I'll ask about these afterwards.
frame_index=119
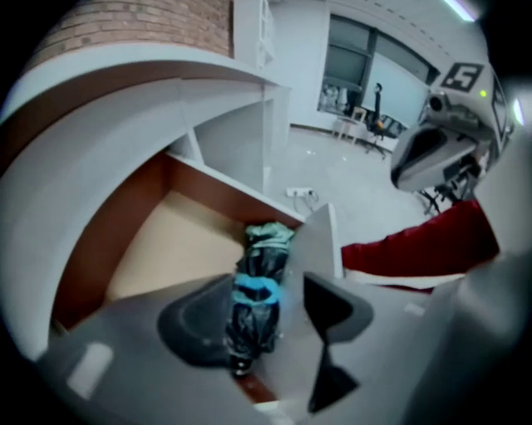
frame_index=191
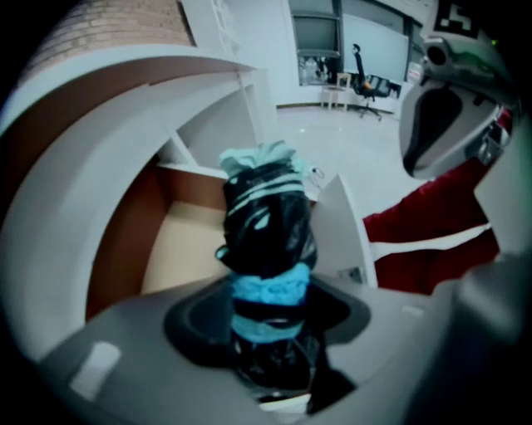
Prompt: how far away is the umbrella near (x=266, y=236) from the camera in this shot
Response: approximately 8 cm

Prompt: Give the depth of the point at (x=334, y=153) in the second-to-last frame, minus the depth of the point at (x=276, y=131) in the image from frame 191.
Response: 21 cm

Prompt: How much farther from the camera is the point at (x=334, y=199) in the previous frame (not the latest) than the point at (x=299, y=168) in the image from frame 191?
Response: 87 cm

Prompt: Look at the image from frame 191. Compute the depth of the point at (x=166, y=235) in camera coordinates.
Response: approximately 19 cm

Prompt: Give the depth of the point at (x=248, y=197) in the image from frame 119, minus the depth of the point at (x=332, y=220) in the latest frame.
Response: 4 cm

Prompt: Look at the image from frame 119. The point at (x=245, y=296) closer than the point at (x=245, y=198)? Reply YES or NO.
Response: YES

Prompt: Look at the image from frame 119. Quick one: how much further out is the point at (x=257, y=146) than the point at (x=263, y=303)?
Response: approximately 49 cm

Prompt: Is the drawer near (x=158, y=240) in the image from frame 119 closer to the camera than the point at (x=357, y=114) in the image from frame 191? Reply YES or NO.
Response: YES

